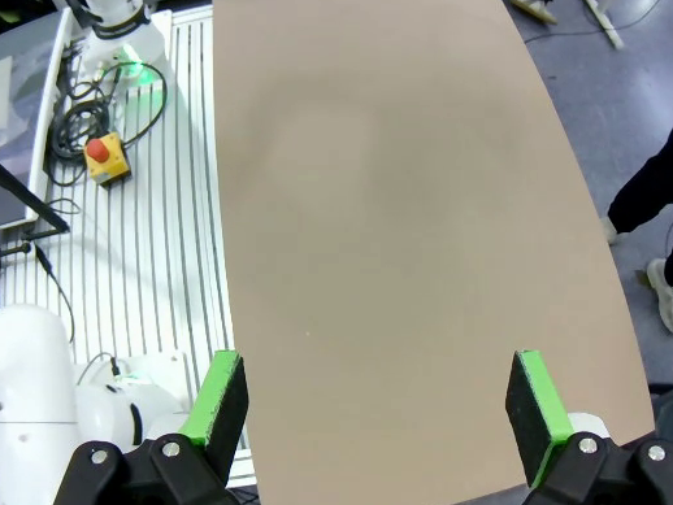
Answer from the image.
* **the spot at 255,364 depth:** 0.634 metres.
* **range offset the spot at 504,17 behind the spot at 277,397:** 0.220 metres.
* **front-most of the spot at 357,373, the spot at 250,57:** The spot at 357,373.
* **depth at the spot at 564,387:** 0.611 metres.
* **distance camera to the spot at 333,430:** 0.602 metres.
